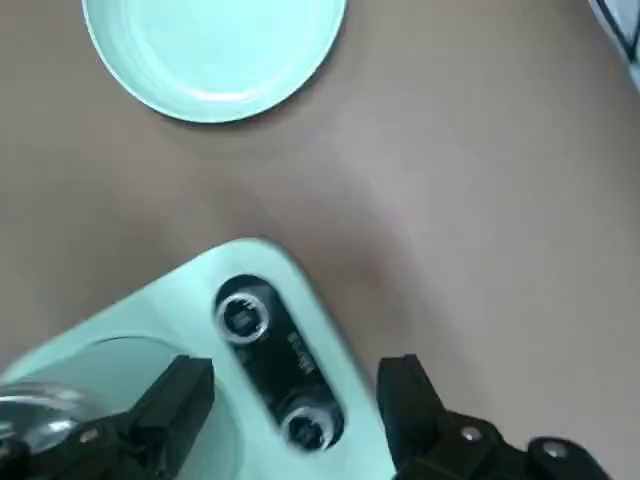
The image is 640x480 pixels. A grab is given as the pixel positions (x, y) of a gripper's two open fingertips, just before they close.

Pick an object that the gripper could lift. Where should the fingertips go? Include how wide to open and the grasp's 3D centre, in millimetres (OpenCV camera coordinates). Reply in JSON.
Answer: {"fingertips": [[258, 406], [361, 430]], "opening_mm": 71, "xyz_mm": [-9, 118, 261]}

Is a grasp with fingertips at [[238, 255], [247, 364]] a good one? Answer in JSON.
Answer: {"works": true}

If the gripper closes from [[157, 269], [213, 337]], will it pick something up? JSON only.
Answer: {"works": false, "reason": "misses"}

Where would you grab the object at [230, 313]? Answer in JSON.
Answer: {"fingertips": [[219, 272], [273, 344]]}

